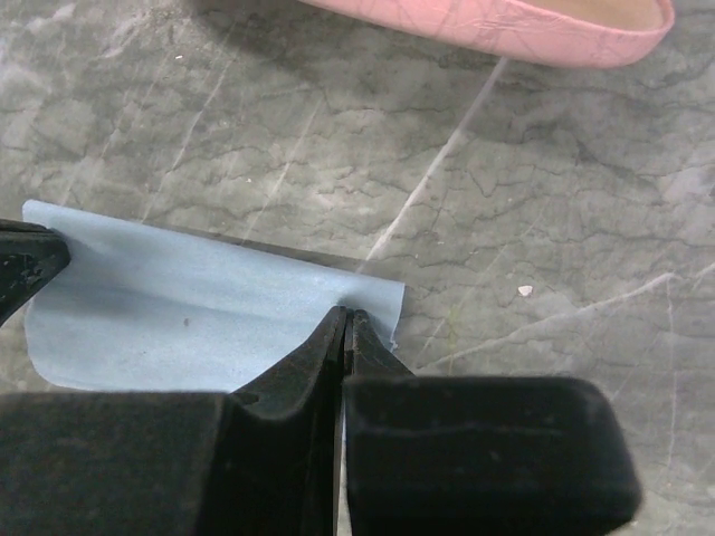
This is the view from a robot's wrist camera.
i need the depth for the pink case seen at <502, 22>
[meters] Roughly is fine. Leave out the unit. 0.09
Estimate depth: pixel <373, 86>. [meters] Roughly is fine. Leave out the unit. 0.14
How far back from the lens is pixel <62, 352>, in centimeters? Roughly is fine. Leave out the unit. 17
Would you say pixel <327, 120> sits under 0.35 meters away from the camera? yes
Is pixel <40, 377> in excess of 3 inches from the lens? yes
